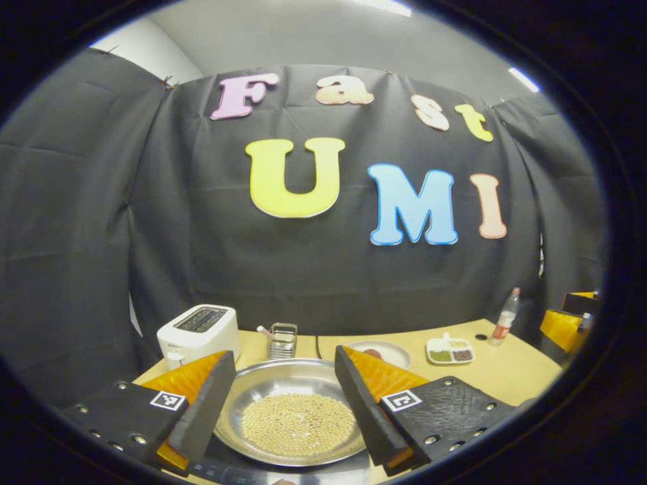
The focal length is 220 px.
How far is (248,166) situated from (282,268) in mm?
427

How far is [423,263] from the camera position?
75.0 cm

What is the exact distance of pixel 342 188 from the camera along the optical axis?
71.5 centimetres

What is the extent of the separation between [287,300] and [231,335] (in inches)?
10.47

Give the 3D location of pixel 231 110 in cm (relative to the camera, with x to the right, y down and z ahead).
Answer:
(-36.5, -65.9, 70.8)

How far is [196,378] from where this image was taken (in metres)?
0.083

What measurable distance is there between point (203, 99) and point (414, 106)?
3.253ft

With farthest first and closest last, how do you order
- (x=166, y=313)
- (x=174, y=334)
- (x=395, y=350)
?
(x=166, y=313), (x=395, y=350), (x=174, y=334)

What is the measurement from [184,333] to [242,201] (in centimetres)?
51.6

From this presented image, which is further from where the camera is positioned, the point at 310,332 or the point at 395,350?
the point at 310,332

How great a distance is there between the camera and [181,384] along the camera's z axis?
0.072 metres

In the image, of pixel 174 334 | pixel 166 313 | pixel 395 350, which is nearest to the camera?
pixel 174 334

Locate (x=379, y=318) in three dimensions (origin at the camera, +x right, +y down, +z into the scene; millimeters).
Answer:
(215, 313, 739)

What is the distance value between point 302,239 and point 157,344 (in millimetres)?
852

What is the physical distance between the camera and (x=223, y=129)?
69.1 cm

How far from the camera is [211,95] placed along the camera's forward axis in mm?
693

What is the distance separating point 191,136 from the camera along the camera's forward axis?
67.7 centimetres

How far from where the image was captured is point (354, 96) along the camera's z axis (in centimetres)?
74.6

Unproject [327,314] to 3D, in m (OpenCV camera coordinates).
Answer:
(0.022, 0.286, 0.723)

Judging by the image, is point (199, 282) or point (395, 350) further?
point (199, 282)

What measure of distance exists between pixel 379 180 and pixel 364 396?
750 mm

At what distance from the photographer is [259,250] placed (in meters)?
0.691

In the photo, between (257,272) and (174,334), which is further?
(257,272)
